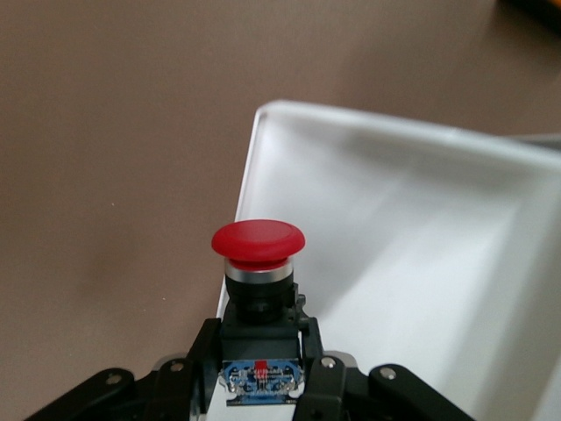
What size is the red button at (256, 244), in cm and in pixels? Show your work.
Physical span ≈ 3.9 cm
Edge pixels: (211, 244), (304, 244)
Span in the image = 304 - 211 = 93 px
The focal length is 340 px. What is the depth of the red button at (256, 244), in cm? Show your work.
Distance from the camera = focal length · physical span / span in the image = 340 · 3.9 / 93 = 14.3 cm
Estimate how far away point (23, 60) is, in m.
0.300
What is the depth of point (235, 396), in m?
0.147
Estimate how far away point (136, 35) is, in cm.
29.6
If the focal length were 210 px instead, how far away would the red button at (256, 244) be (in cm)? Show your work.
Distance from the camera = focal length · physical span / span in the image = 210 · 3.9 / 93 = 8.8 cm
